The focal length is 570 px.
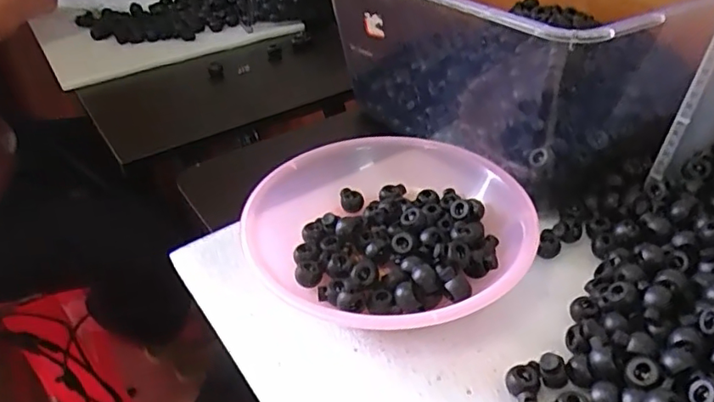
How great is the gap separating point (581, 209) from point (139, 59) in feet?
1.838

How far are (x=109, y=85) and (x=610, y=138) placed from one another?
21.99 inches

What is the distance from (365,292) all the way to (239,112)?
43.7cm

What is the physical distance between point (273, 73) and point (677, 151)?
46.9cm

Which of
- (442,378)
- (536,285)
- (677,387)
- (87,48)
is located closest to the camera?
(677,387)

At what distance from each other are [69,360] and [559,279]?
68.8 centimetres

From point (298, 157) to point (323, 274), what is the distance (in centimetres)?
11.2

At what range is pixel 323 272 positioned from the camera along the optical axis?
376mm

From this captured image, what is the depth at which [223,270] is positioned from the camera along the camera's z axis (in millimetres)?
399

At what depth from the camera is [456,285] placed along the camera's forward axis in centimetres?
34.2

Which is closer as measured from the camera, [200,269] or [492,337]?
[492,337]

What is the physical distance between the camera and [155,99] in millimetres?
702

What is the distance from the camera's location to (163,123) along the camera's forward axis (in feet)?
2.366

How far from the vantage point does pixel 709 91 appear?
15.22 inches

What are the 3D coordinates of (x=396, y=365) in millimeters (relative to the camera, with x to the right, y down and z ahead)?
(23, 95, 327)

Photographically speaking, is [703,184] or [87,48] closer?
[703,184]

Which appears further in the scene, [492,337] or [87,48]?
[87,48]

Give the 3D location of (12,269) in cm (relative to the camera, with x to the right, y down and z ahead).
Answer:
(-49.5, 9.9, 80.9)

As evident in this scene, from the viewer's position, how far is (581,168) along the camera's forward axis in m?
0.423

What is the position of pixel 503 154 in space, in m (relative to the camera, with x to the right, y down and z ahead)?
(0.109, -0.035, 0.422)

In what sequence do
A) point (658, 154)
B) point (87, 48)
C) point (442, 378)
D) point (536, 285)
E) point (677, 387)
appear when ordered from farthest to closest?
1. point (87, 48)
2. point (658, 154)
3. point (536, 285)
4. point (442, 378)
5. point (677, 387)

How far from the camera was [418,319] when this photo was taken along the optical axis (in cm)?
31.0

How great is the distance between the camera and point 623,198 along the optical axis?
40.5 centimetres
